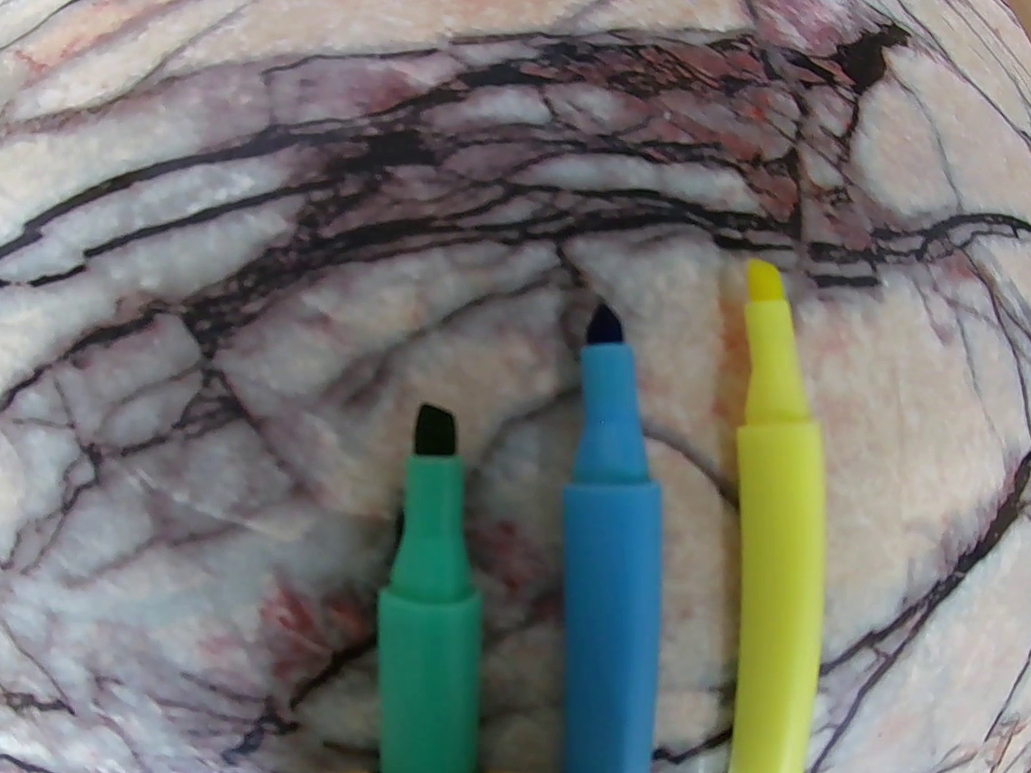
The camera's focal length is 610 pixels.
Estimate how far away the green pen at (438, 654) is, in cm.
8.4
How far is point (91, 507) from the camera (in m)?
0.090
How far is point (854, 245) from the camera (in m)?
0.092
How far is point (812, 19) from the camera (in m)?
0.090
